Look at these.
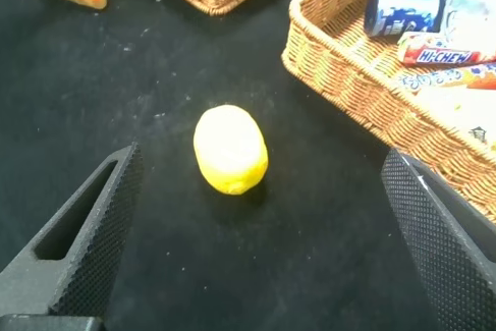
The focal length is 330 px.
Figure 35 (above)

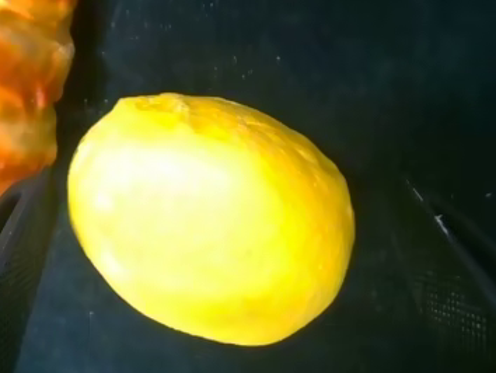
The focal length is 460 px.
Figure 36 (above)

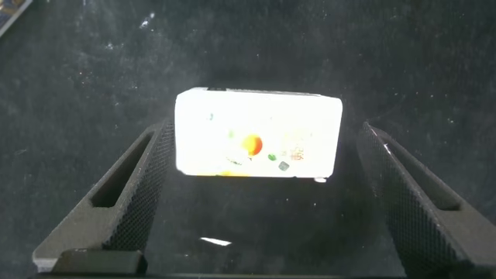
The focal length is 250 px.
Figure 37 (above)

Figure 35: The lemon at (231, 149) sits 27.1 cm from the camera.
